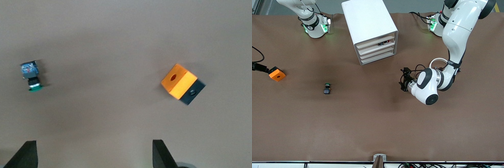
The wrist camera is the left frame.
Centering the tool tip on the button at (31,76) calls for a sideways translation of 7.3 inches to the left.
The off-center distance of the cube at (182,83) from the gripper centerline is 7.8 inches to the right.
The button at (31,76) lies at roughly 20.2 inches from the camera.
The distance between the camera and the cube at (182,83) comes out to 19.2 inches.
